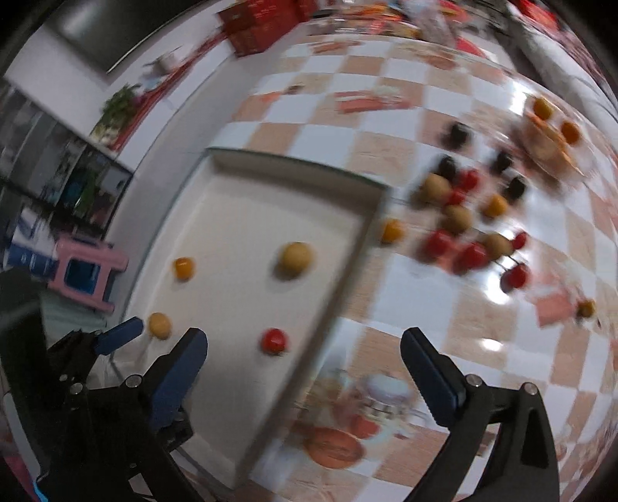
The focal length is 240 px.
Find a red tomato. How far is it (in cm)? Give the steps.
Location: (273, 344)
Opposite edges: (261, 339), (287, 343)
Span in pixels = sqrt((287 - 261)^2 + (343 - 339)^2) = 26 px
True span ≈ 2.0 cm
Distance = focal length * true span / span in pixels = 240 * 2.0 / 26 = 18.5 cm
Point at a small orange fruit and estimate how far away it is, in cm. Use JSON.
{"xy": [183, 265], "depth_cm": 21.5}
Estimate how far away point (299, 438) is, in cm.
16.4
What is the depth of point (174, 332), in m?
0.220
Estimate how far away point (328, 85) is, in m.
0.264
